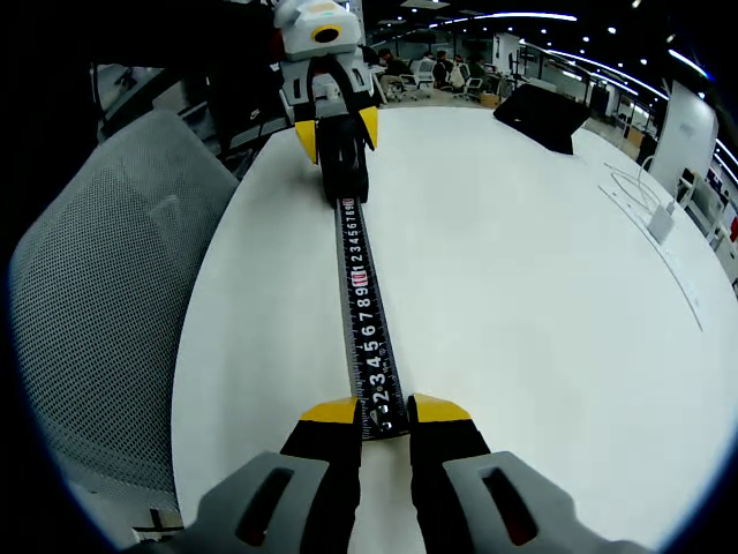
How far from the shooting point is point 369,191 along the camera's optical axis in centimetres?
25.6

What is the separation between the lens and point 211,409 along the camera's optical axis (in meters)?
0.124

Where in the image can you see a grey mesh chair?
(117,290)

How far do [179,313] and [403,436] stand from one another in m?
0.239

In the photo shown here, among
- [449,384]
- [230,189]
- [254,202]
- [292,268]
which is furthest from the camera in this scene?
[230,189]

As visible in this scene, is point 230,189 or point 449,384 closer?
point 449,384

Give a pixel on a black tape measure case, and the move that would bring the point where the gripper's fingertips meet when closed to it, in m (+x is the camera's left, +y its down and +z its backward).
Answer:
(344,165), offset (0.035, -0.170, -0.080)

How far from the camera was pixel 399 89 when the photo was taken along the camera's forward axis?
136.16 inches

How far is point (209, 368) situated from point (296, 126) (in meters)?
0.232

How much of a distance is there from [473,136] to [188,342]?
50.0cm

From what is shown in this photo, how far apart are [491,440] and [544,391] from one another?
4.6 cm

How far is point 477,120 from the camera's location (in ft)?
1.438

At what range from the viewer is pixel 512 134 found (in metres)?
0.384

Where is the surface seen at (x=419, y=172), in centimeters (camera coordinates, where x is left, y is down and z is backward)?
(-5.0, -13.6, -27.6)

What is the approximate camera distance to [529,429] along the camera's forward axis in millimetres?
103

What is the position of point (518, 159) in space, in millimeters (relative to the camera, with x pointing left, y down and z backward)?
(-217, -192, -300)

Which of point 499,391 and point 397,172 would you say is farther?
point 397,172

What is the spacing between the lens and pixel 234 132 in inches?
33.48

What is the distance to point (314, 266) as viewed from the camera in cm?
19.4
